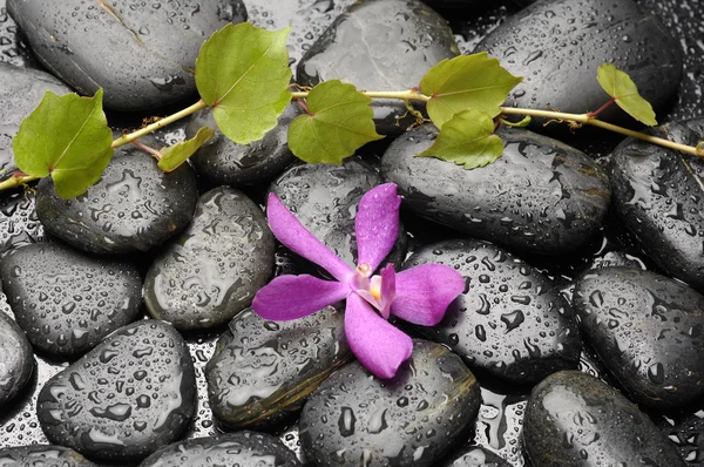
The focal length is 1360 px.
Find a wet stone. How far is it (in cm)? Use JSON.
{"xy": [506, 190], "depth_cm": 40.8}
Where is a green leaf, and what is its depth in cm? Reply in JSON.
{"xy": [244, 80], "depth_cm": 39.6}
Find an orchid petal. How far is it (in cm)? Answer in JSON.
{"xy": [297, 297], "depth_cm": 38.7}
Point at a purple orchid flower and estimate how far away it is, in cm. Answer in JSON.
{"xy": [360, 282], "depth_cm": 39.4}
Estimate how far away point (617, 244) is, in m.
0.432
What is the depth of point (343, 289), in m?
0.396
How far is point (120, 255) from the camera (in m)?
0.415
